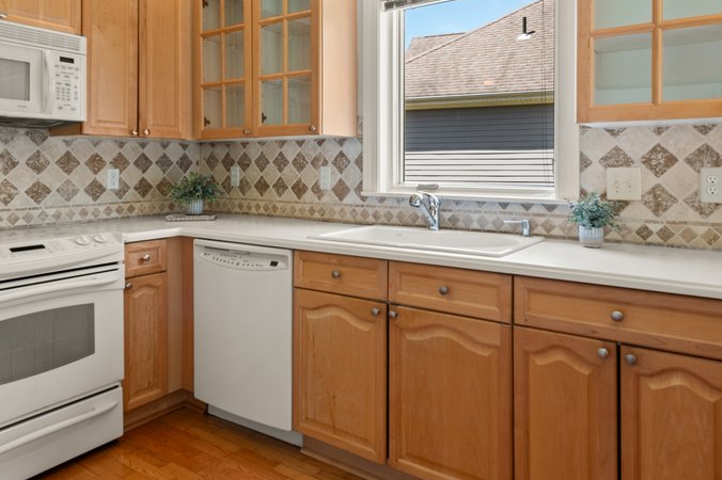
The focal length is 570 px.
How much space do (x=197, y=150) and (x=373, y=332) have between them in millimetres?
1993

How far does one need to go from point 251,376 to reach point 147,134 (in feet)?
4.48

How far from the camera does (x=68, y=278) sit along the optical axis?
231cm

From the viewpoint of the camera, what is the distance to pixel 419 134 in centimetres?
283

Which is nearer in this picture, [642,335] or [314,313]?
[642,335]

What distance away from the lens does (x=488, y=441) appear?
202cm

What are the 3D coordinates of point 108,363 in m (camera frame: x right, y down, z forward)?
(-1.10, 0.52, 2.53)

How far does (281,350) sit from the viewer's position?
2.51m

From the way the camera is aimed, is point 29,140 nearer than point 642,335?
No

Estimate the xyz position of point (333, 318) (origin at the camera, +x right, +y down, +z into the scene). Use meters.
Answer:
(-0.11, 0.30, 2.34)

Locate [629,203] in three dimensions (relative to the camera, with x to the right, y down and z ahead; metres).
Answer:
(1.01, -0.15, 2.19)

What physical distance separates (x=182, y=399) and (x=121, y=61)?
1.75 meters

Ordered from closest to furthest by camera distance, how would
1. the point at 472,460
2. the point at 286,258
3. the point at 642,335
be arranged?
the point at 642,335 < the point at 472,460 < the point at 286,258

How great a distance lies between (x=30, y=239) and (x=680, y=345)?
7.69 ft

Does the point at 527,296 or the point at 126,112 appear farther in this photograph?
the point at 126,112

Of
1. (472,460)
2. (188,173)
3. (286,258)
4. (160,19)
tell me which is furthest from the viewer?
(188,173)

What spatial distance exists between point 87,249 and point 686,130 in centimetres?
236

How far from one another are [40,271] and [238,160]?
1448mm

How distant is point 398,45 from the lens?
280 cm

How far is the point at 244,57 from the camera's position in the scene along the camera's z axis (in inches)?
115

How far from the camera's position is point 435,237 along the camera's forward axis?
251 centimetres

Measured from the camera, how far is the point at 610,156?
7.22 feet

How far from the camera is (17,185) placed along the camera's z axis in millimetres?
2750
